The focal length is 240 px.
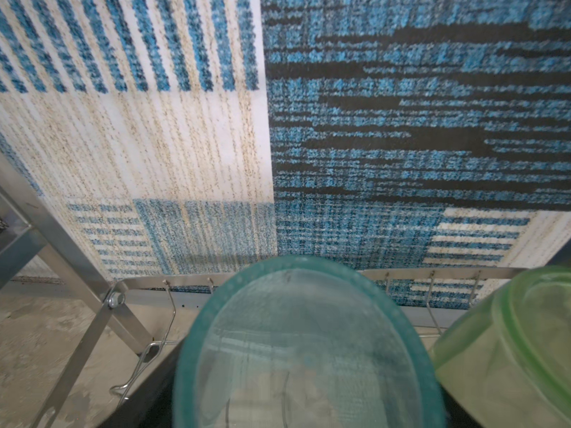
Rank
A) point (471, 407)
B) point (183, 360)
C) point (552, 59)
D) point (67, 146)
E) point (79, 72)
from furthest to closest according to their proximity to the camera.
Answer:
point (67, 146), point (79, 72), point (552, 59), point (471, 407), point (183, 360)

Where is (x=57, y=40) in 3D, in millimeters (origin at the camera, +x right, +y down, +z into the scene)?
(-140, -100, 149)

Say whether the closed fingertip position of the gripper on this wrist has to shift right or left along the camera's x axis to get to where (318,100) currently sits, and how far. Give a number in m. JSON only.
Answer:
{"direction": "right", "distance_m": 0.021}

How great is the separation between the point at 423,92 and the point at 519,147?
79 mm

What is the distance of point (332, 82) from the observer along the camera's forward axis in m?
0.148

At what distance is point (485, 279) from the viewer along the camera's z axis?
0.776ft

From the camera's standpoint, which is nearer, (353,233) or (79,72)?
(79,72)

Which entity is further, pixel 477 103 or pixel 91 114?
pixel 91 114

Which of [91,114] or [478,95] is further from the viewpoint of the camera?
[91,114]

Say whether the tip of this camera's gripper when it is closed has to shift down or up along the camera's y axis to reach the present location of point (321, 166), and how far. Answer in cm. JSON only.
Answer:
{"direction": "up", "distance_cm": 8.4}

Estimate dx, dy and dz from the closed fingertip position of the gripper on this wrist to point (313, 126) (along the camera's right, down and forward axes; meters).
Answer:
(0.019, -0.106, 0.071)

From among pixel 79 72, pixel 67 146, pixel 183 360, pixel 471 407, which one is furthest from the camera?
pixel 67 146

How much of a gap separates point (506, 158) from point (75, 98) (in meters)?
0.304

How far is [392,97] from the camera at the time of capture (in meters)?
0.150

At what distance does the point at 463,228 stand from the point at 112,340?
0.332m

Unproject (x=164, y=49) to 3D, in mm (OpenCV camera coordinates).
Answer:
(-73, -94, 147)

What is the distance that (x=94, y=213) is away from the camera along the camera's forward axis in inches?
9.13

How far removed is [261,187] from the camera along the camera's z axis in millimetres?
199

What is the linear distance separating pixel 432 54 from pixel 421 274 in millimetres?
184

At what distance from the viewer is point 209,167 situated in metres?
0.192

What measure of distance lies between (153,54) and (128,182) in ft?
0.341

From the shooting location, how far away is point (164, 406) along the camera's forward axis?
0.064m

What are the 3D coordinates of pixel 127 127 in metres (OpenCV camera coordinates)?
(-0.116, -0.060, 0.179)

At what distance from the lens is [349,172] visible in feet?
0.602

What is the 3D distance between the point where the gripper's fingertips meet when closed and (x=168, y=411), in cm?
4.4

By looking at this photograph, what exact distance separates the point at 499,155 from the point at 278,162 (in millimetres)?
155

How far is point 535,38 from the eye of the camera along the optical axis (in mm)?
126
